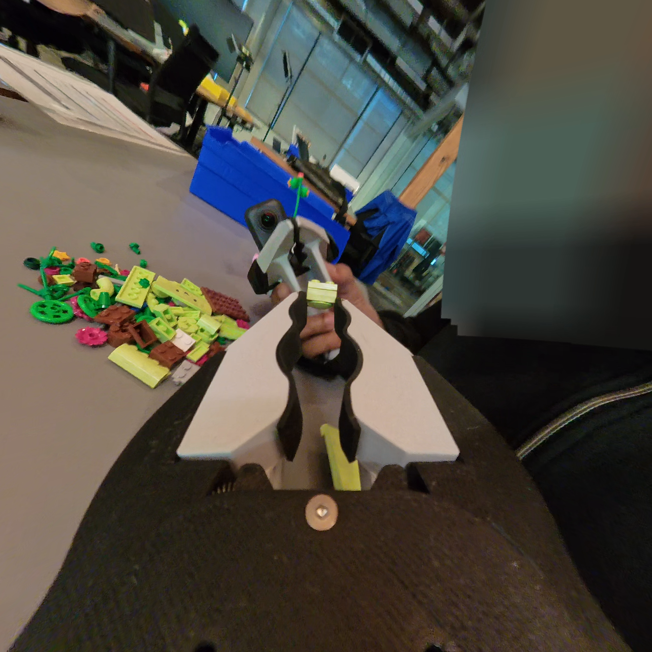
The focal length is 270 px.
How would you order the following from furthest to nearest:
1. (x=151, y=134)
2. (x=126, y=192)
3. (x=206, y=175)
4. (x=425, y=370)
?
(x=151, y=134), (x=206, y=175), (x=126, y=192), (x=425, y=370)

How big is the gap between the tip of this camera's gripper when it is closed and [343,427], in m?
0.095

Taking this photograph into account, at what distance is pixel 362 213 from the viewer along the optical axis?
2.517m

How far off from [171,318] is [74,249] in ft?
0.320

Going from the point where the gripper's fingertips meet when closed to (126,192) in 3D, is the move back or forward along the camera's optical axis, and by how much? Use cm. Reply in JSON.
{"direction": "forward", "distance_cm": 17.6}

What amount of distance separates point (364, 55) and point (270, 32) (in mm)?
1874

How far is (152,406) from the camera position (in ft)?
0.536

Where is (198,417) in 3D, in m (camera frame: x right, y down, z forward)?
(-0.034, 0.024, 0.072)

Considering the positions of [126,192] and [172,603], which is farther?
[126,192]

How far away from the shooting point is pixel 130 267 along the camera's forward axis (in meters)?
0.239

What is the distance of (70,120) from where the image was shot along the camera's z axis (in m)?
0.378

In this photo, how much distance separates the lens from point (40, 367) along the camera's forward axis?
142 mm

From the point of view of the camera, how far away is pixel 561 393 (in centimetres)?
18.0

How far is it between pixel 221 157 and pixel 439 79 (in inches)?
202.54

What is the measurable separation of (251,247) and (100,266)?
25.2 cm

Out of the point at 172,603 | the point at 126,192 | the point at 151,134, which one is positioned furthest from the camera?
the point at 151,134

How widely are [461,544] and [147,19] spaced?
0.528 m

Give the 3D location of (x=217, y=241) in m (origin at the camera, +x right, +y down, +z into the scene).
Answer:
(-0.153, -0.120, 0.386)

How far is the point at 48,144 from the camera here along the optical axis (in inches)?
11.88

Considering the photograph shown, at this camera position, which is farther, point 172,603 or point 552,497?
point 552,497

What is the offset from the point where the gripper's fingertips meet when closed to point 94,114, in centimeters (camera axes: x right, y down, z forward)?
(-37.7, -32.9, 29.3)

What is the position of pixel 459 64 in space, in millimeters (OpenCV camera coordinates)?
(1637, -3205, 3351)

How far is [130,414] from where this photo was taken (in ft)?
0.502

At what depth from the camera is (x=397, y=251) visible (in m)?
2.408

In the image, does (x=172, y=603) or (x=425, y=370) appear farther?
(x=425, y=370)

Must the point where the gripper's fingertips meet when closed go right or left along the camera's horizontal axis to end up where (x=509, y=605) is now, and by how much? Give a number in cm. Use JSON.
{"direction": "right", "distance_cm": 2.7}

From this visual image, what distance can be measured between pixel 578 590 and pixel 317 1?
6692 mm
